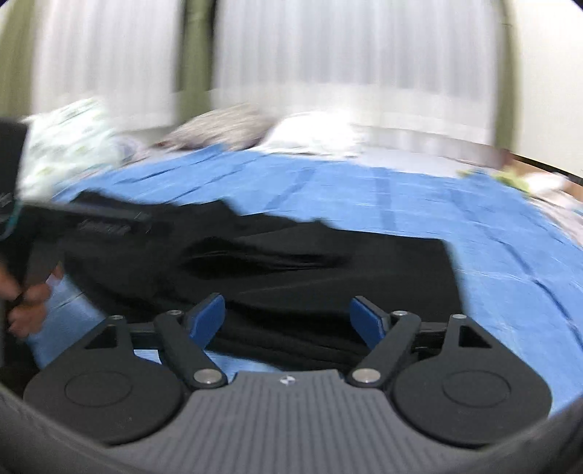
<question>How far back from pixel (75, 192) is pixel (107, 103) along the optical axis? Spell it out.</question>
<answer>Seven hundred forty-six millimetres.</answer>
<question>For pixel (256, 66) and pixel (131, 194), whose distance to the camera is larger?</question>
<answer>Pixel (256, 66).</answer>
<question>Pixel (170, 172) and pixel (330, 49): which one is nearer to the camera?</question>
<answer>Pixel (170, 172).</answer>
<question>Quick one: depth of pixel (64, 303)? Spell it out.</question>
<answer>One hundred ninety-two millimetres.</answer>
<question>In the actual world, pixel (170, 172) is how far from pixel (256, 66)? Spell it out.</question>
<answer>One thousand three hundred sixty-three millimetres.</answer>
